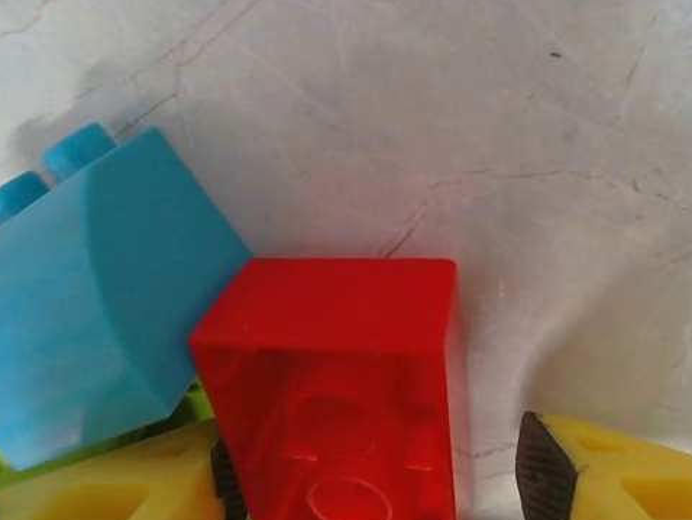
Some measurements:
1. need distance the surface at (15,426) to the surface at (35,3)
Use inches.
Approximately 2 inches
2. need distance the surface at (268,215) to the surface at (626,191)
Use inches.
Approximately 2 inches
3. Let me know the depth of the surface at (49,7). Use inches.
Approximately 3 inches
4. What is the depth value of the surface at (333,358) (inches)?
Approximately 3 inches
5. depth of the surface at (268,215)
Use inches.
Approximately 3 inches
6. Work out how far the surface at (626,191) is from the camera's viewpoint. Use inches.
Approximately 3 inches
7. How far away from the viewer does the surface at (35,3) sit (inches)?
Approximately 3 inches
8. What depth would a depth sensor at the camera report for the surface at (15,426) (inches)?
Approximately 3 inches
